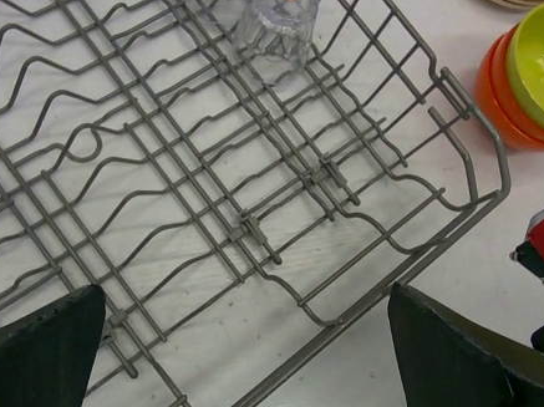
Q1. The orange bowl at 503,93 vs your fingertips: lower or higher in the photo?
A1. higher

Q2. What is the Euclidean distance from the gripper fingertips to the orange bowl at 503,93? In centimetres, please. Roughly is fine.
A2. 34 cm

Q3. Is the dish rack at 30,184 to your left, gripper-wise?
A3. yes

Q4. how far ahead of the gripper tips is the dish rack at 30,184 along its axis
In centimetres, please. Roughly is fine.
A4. 18 cm

